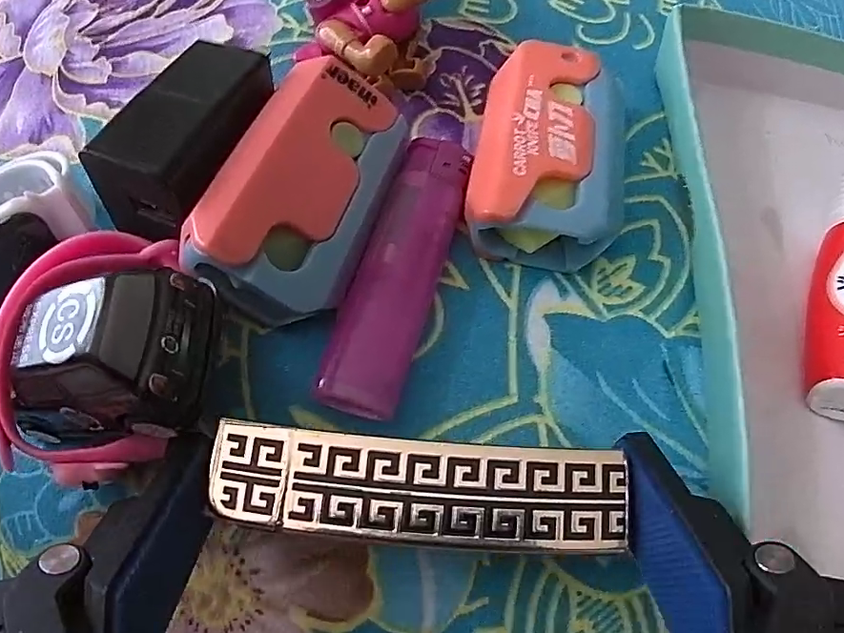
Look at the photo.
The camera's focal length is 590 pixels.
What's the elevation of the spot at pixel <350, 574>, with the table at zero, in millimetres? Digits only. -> 0
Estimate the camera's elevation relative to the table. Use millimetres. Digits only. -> 130
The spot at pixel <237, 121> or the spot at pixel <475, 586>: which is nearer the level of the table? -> spot at pixel <475, 586>
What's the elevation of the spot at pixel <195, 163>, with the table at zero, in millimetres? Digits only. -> 30
